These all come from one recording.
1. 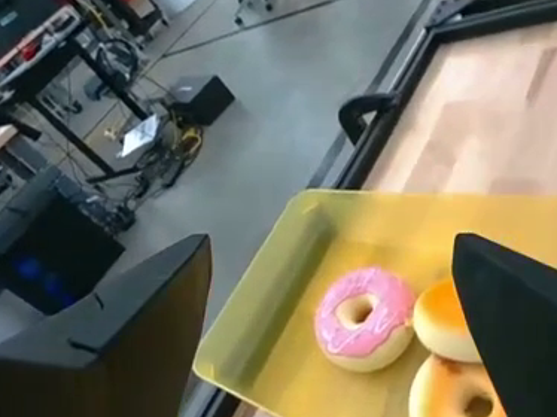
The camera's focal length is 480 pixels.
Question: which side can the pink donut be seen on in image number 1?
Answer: right

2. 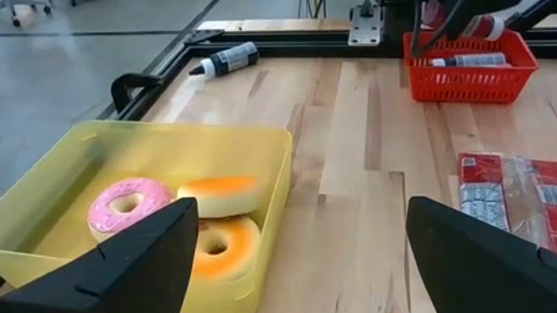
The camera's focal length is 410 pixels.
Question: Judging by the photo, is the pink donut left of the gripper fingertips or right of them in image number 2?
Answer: left

